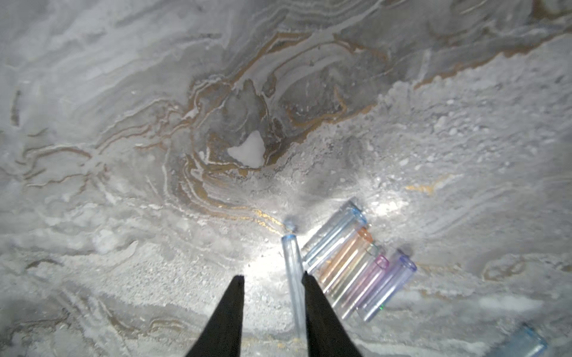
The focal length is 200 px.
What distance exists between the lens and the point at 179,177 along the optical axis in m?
0.123

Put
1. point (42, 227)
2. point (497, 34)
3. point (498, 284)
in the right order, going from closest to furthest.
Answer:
point (497, 34) → point (498, 284) → point (42, 227)

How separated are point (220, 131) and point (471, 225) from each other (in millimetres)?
148

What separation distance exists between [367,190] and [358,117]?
38mm

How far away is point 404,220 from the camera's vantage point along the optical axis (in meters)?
0.114

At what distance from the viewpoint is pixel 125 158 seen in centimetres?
12.4

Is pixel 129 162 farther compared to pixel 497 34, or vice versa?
pixel 129 162

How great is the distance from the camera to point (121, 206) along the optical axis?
13.5cm

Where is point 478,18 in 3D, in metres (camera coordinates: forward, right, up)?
(0.084, 0.085, 0.061)

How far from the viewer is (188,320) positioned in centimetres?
16.2

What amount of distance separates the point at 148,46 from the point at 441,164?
0.161 meters

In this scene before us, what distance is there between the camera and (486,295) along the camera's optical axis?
0.403 ft

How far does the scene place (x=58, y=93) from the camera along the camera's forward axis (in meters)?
0.116

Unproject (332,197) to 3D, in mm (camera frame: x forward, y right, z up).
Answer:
(115, 32, -12)

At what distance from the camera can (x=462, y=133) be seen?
0.319ft

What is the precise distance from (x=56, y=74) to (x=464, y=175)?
0.748 feet

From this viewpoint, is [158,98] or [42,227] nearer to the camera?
[158,98]
